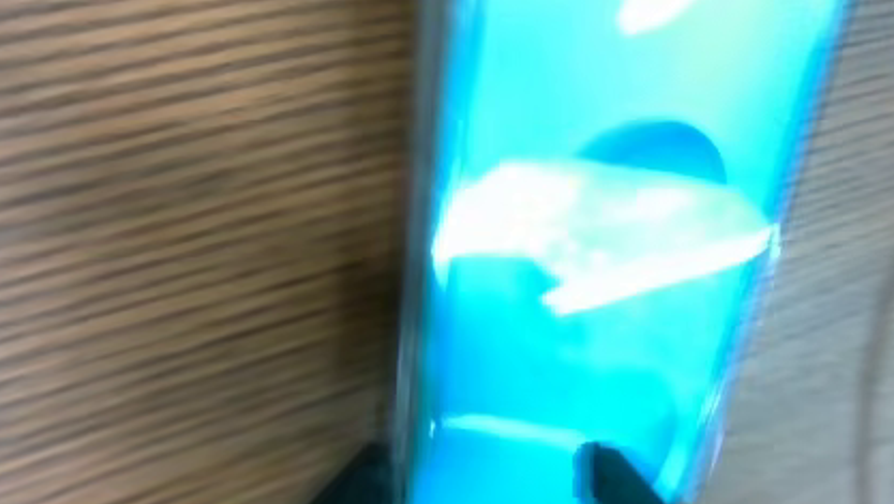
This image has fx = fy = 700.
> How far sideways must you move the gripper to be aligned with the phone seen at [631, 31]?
Right 18 millimetres
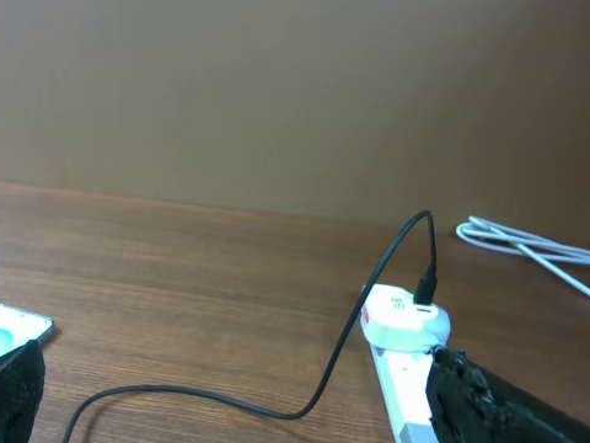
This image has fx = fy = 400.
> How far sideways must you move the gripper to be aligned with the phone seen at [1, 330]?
Left 206 millimetres
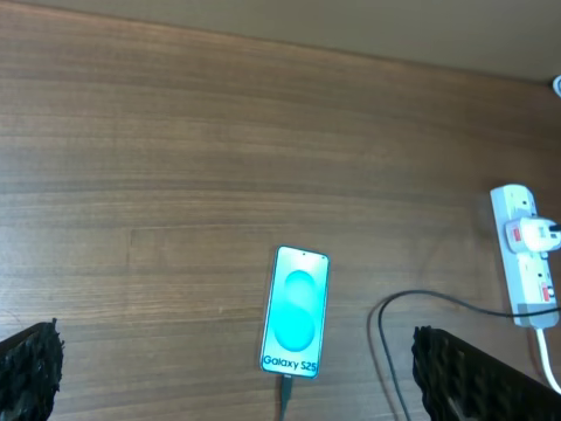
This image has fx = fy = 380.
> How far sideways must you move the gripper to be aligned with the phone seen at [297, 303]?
Right 63 millimetres
